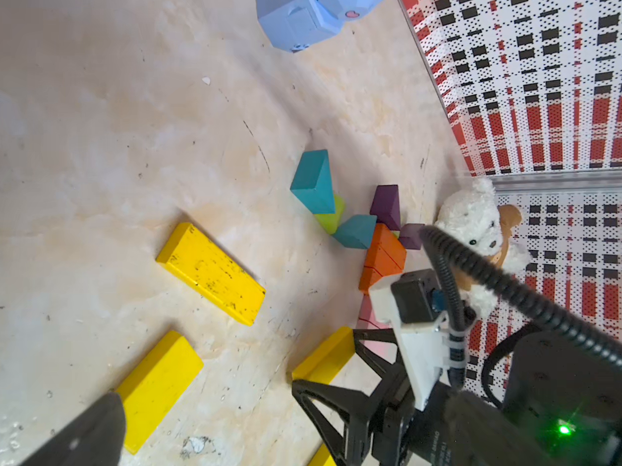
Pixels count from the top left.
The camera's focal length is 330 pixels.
(1) How much farther from the viewer is the point at [414, 342] than the point at [111, 129]? (in inches) Round it. Number only.
Solution: 3
(2) How far back from the lens is the lime-green stub at [330, 216]? (in inches) Round it. Number only.
Solution: 14
(3) From where this photo was taken, how far away is the point at [614, 434]? (in inches) Round it. Number only.
Solution: 7
(4) Need the farther of the orange bar at [382, 258] and the point at [35, 92] from the camera.
Solution: orange bar at [382, 258]
